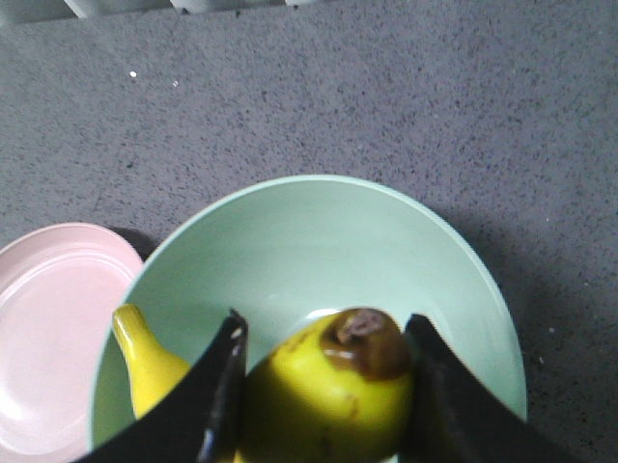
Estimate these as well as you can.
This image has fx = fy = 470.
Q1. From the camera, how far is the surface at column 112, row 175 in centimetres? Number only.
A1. 42.8

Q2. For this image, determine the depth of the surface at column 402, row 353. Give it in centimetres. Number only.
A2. 8.9

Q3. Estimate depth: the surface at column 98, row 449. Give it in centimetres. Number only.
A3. 6.4

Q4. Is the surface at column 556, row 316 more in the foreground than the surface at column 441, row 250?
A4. no

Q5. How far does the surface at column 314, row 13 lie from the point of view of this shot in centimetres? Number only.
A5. 45.3

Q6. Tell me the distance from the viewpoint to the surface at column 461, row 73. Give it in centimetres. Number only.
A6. 37.2

